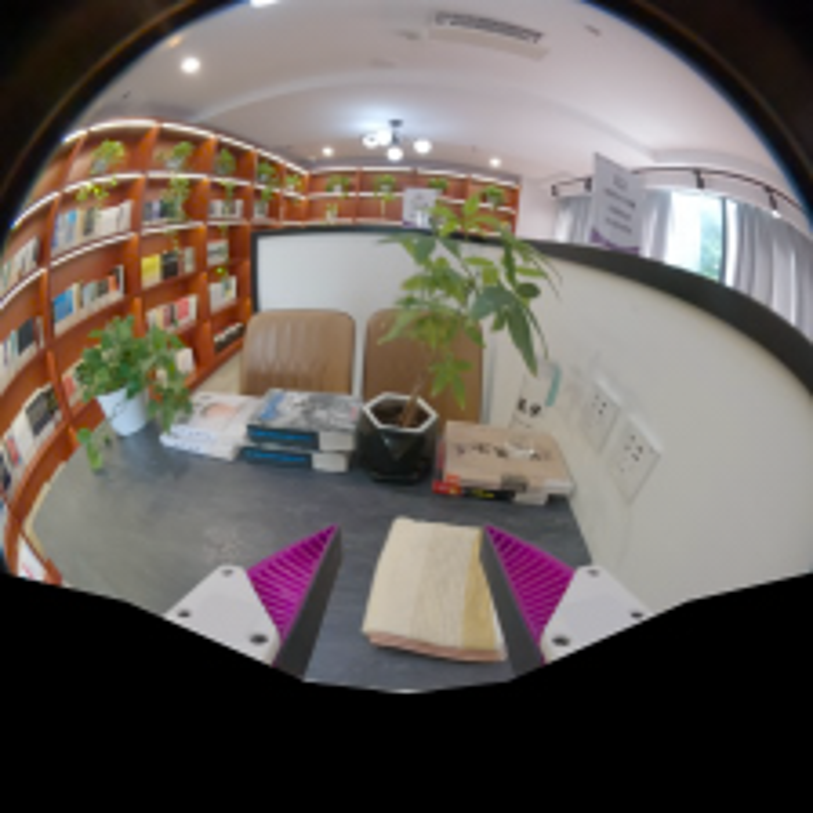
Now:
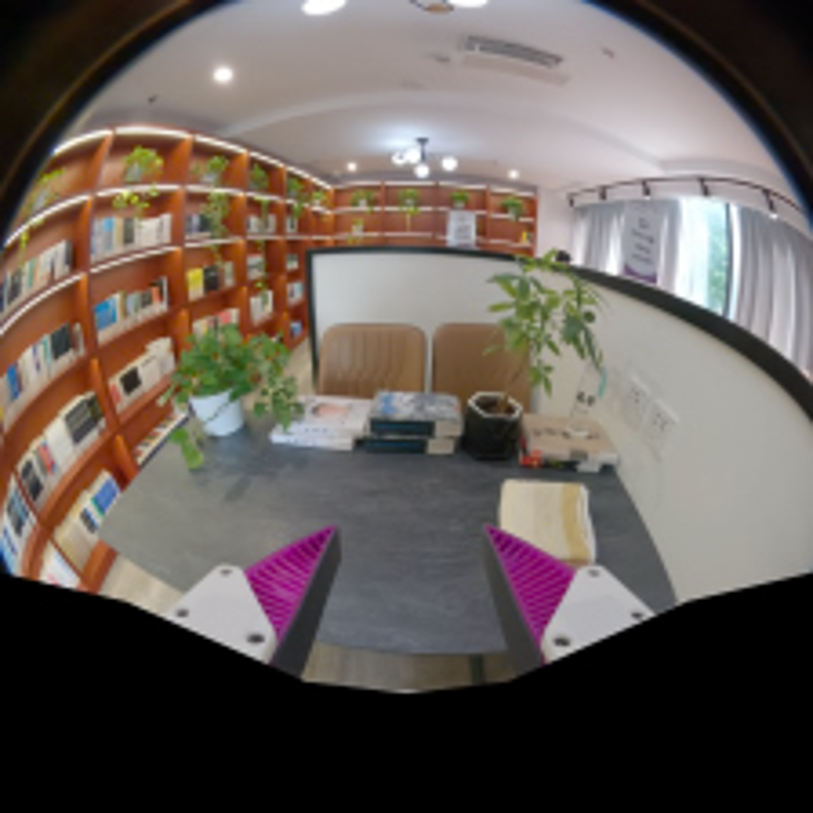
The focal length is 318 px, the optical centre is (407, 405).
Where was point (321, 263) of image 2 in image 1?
[266, 245]
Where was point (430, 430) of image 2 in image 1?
[314, 441]
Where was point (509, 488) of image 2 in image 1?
[399, 530]
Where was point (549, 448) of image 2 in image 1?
[473, 472]
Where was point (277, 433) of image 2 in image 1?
[167, 436]
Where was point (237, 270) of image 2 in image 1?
[197, 256]
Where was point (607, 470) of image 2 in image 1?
[557, 503]
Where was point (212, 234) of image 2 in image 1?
[171, 219]
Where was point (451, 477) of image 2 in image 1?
[335, 504]
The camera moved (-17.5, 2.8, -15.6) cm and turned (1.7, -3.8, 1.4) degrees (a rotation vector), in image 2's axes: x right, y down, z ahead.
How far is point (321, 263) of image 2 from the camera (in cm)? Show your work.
In image 1: (266, 245)
Lens distortion: too large to triangulate
Depth by eye: about 157.9 cm
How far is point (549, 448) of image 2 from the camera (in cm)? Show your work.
In image 1: (473, 472)
Lens distortion: too large to triangulate
Depth by eye: about 66.5 cm
